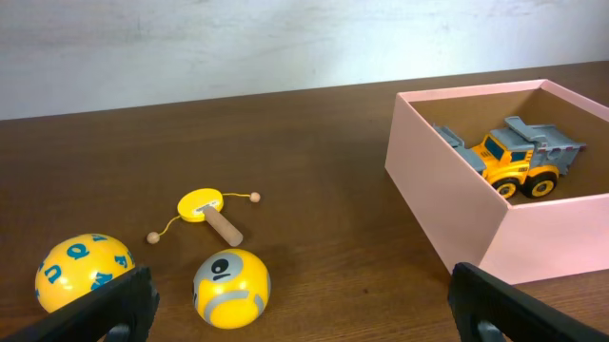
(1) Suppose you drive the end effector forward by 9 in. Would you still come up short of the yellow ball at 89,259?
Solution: No.
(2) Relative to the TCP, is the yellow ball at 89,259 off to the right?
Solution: No.
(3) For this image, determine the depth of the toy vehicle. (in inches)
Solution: That's 12.4 in.
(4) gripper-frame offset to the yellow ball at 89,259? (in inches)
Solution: You'd move 6.2 in to the left, 3.3 in down and 4.0 in forward.
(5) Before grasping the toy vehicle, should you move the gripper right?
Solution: Yes.
